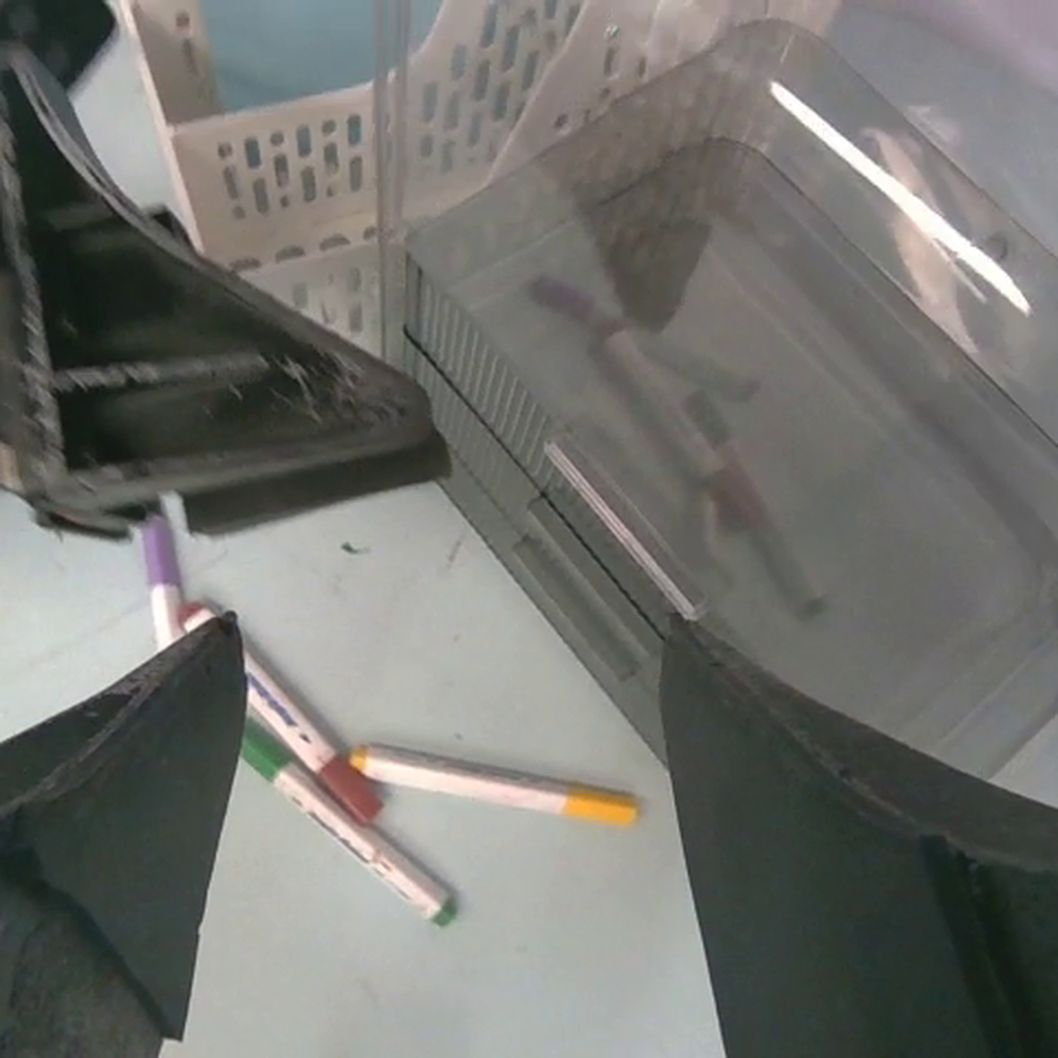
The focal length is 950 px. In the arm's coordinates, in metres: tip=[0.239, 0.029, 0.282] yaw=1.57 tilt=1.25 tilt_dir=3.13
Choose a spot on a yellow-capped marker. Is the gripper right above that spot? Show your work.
Yellow-capped marker: pixel (393, 765)
Where the gripper would land: (423, 795)
Gap right in the picture ≈ -0.013 m
Gap up in the picture ≈ 0.011 m
Picture right, in the arm's axes = (cos(yaw), sin(yaw)) = (cos(1.57), sin(1.57)) = (0.001, 1.000)
Picture up, in the arm's axes = (-sin(yaw), cos(yaw)) = (-1.000, 0.001)
Move = gap right * picture right + gap up * picture up = -0.013 * (0.001, 1.000) + 0.011 * (-1.000, 0.001) = (-0.011, -0.013) m
New position = tip + move = (0.239, 0.029) + (-0.011, -0.013) = (0.228, 0.016) m
Length of the move = sqrt((-0.011)^2 + (-0.013)^2) = 0.017 m
Lined up (within 0.02 m)? 0.017 < 0.02, so yes
